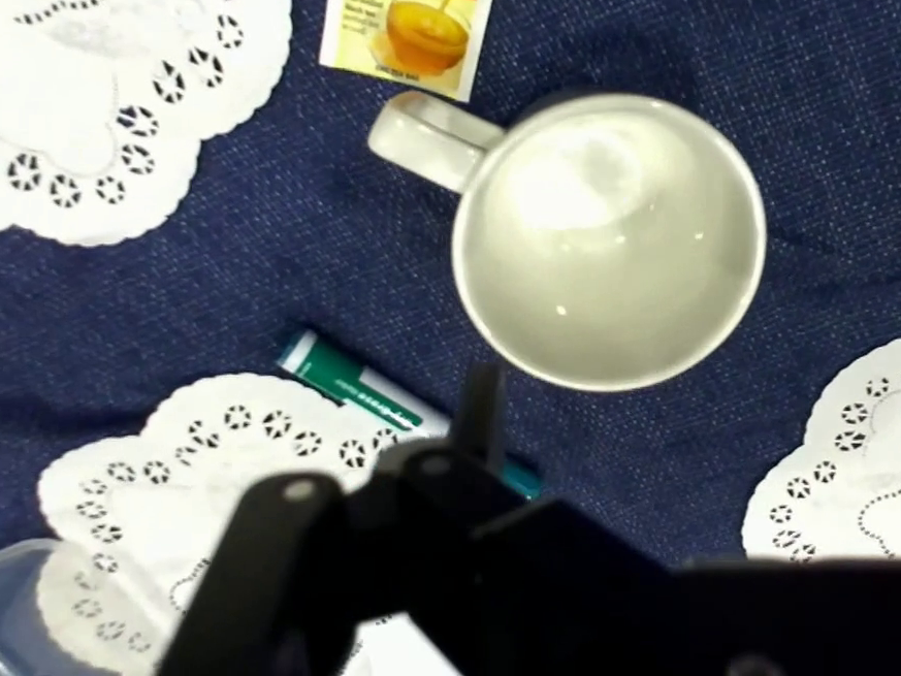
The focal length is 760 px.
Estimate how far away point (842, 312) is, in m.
0.347
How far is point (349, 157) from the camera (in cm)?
30.3
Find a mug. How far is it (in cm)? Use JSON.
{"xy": [609, 252], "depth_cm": 30.5}
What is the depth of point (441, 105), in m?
0.270
